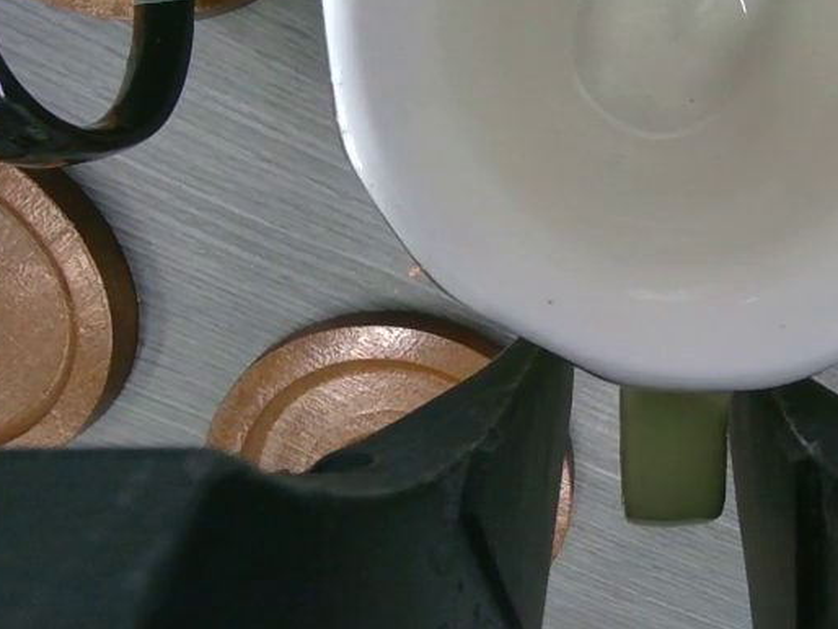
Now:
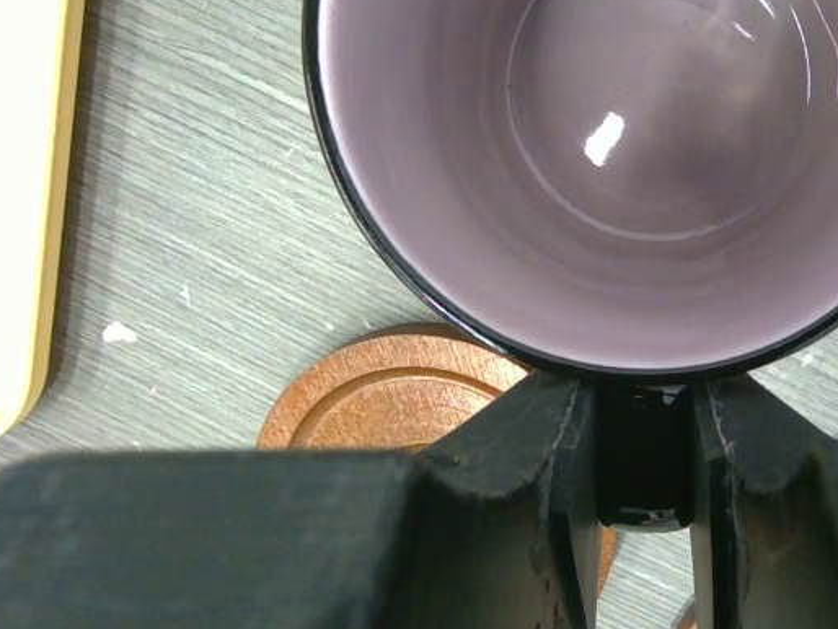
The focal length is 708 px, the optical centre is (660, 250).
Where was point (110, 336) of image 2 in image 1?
out of view
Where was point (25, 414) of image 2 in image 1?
out of view
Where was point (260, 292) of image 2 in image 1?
out of view
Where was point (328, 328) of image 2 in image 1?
out of view
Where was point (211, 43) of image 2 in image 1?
out of view
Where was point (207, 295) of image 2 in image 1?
out of view
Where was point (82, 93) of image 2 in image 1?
out of view
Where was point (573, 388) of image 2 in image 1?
on the gripper
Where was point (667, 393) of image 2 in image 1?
moved
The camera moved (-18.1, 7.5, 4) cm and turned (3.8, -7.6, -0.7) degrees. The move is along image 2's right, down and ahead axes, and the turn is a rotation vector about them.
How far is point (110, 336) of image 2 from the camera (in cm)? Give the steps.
In image 1: out of view, so can't triangulate
Depth ~ 21.3 cm
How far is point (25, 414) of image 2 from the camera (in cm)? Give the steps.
In image 1: out of view, so can't triangulate
Depth ~ 22.1 cm
